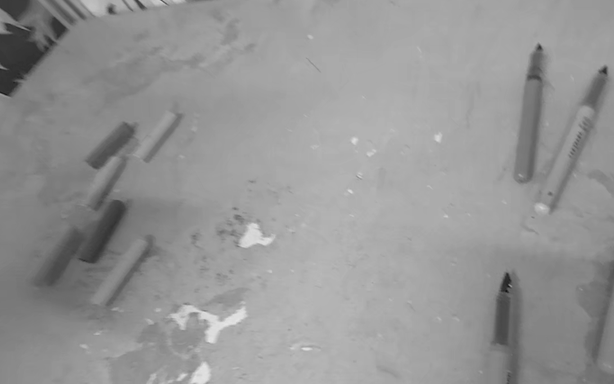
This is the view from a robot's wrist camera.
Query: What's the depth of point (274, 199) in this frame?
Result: About 32.7 centimeters
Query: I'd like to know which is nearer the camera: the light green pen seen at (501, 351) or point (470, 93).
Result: The light green pen seen at (501, 351)
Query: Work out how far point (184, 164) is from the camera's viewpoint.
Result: About 40.4 centimeters
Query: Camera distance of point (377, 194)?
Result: About 28.2 centimeters
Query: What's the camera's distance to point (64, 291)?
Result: About 38.4 centimeters
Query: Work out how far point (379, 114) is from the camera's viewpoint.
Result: About 32.2 centimeters
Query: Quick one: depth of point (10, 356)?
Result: About 36.9 centimeters
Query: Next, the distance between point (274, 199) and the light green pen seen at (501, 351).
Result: About 20.4 centimeters
